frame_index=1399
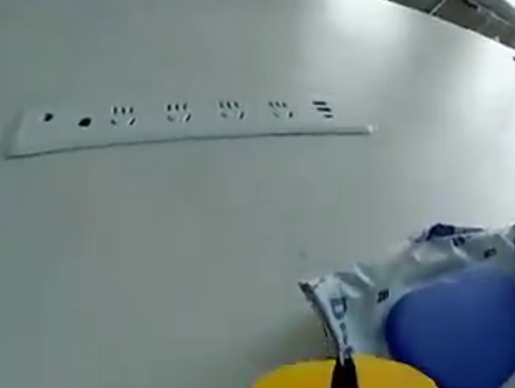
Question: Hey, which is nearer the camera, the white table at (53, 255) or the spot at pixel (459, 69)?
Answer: the white table at (53, 255)

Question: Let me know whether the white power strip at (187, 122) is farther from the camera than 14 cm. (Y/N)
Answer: Y

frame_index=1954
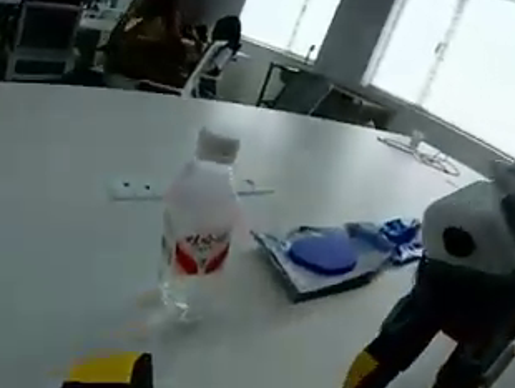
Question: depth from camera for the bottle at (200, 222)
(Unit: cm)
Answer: 26 cm

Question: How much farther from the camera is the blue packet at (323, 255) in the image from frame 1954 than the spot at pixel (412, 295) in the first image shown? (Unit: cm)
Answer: 31 cm

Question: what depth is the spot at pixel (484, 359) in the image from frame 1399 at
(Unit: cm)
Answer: 13 cm

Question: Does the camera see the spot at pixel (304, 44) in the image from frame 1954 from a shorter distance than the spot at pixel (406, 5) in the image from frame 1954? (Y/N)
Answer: N

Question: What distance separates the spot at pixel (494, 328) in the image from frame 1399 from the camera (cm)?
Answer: 15 cm

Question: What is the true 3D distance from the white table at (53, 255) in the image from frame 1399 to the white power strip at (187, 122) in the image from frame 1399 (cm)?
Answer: 14 cm

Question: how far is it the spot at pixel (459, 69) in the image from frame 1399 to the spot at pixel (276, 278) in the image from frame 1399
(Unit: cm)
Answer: 57 cm

